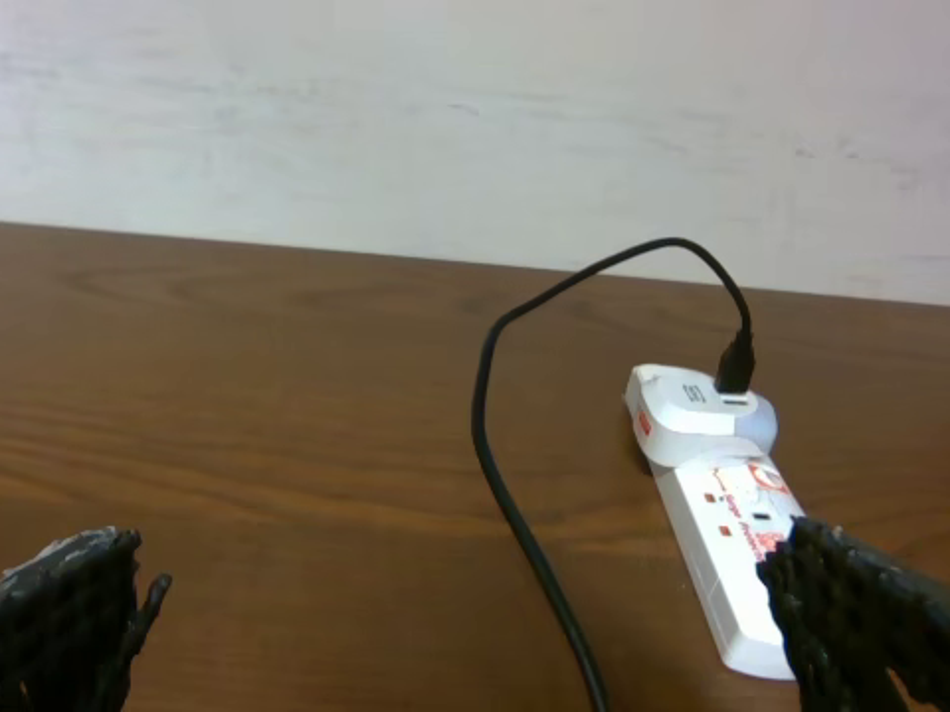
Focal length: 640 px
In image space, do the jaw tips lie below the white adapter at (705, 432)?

Yes.

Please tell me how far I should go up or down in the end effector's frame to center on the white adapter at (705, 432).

Down 10.2cm.

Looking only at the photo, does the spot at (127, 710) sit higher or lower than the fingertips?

Lower.

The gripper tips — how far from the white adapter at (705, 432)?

27.0cm.

